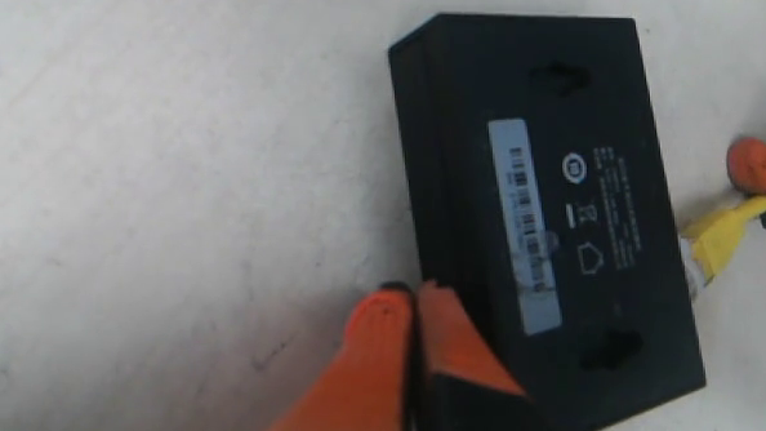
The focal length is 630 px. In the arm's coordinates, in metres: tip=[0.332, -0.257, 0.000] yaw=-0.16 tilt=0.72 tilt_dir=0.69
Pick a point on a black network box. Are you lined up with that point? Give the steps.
Black network box: at (451, 189)
Spot straight below the gripper: (397, 325)
Error right in the image ≈ 0.000 m
Error up in the image ≈ 0.025 m
Image right, in the arm's axes = (cos(yaw), sin(yaw)) = (cos(-0.16), sin(-0.16)) = (0.987, -0.159)
Image up, in the arm's axes = (-sin(yaw), cos(yaw)) = (0.159, 0.987)
Move = error right · image right + error up · image up = 0.000 · (0.987, -0.159) + 0.025 · (0.159, 0.987) = (0.004, 0.025) m
Goal = tip + move = (0.332, -0.257) + (0.004, 0.025) = (0.336, -0.232) m
Distance to move = √(0.004² + 0.025²) = 0.025 m
Lined up (within 0.02 m)? 0.025 ≥ 0.02, so no
